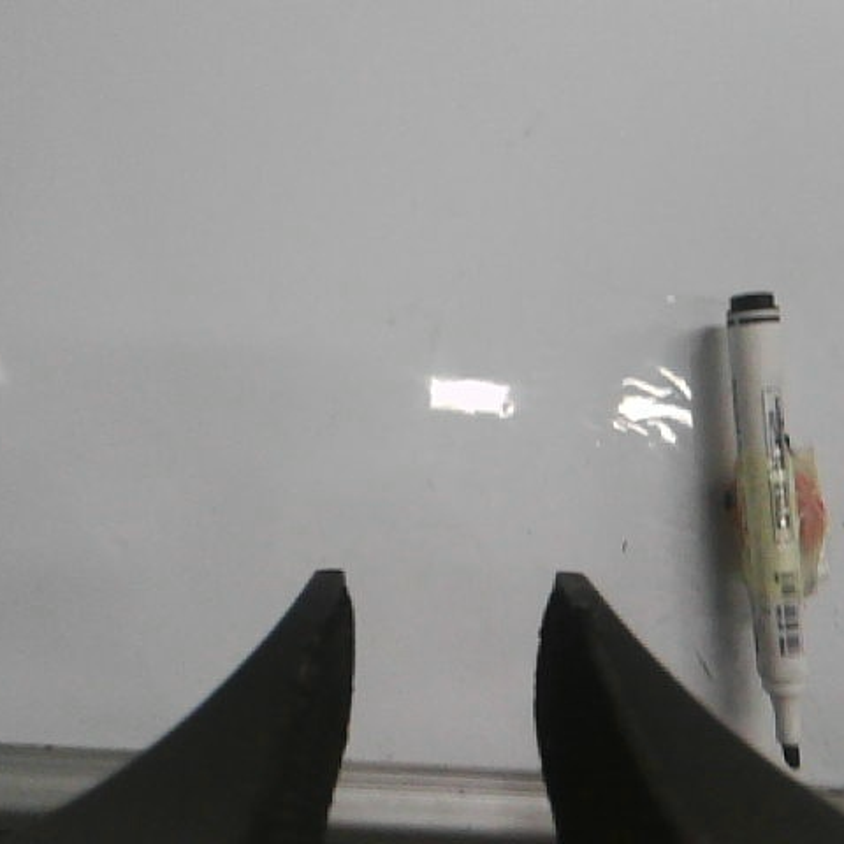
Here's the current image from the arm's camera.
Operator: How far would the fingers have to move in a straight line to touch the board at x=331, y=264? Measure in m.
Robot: 0.17m
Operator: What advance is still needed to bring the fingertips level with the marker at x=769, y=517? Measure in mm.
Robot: 126mm
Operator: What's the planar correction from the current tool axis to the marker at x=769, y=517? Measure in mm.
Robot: right by 94mm and down by 53mm
